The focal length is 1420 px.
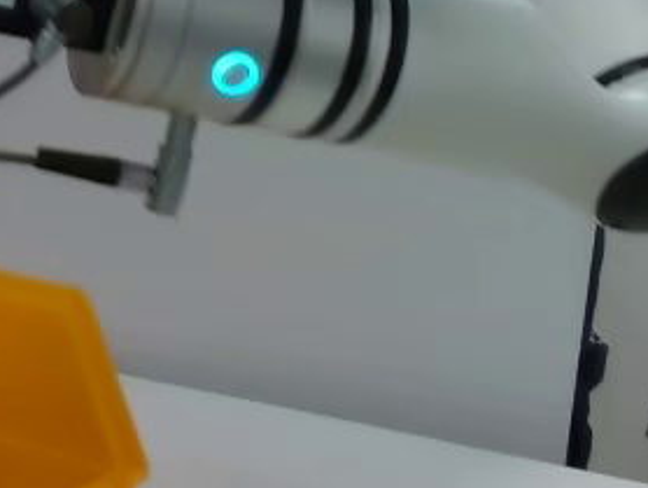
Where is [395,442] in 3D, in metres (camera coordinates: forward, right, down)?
(0.814, 0.039, 0.110)

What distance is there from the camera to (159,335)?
2.930ft

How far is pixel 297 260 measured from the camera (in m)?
0.88

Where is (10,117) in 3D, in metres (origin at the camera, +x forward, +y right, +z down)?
(0.885, -0.198, -0.079)

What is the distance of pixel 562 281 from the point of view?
2.808 ft

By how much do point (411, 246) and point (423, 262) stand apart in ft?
0.04

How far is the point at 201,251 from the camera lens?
2.893 feet

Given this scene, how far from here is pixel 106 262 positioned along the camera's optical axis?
35.09 inches

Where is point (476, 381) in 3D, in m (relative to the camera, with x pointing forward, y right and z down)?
(0.869, 0.090, 0.081)

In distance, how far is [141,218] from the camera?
0.88m

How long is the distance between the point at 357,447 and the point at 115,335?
0.19 metres

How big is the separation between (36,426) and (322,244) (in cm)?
36.8

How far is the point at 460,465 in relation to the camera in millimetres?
785

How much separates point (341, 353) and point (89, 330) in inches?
14.67

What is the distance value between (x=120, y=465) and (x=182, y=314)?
38.0 centimetres

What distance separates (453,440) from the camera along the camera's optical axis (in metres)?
0.87

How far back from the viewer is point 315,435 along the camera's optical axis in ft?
2.63

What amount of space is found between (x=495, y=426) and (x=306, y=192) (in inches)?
6.98
